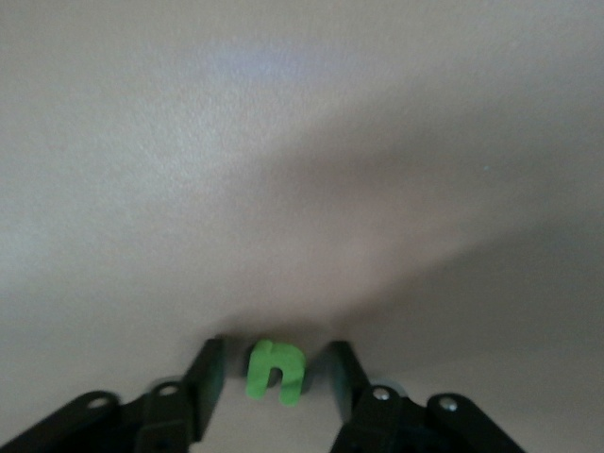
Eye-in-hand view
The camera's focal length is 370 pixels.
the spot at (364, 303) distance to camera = 14.9 cm
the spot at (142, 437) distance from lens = 8.9 cm
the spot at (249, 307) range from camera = 15.4 cm
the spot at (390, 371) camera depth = 15.4 cm
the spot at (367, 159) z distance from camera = 13.8 cm
